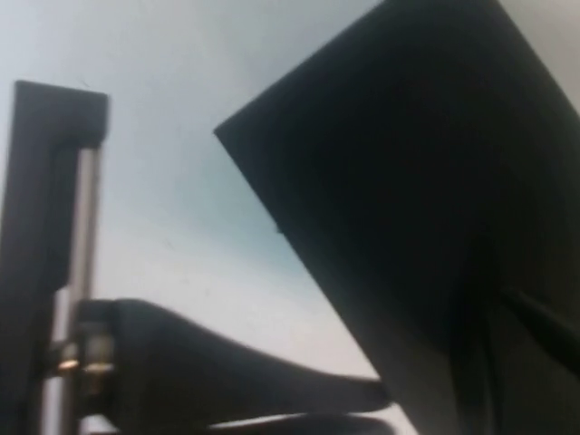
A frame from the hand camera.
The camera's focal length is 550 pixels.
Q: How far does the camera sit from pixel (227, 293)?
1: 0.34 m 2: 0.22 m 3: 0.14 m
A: 2
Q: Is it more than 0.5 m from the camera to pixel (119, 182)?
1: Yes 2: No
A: 2
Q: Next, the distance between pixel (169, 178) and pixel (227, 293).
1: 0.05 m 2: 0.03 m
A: 1
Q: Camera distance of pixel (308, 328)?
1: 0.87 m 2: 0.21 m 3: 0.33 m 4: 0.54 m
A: 2
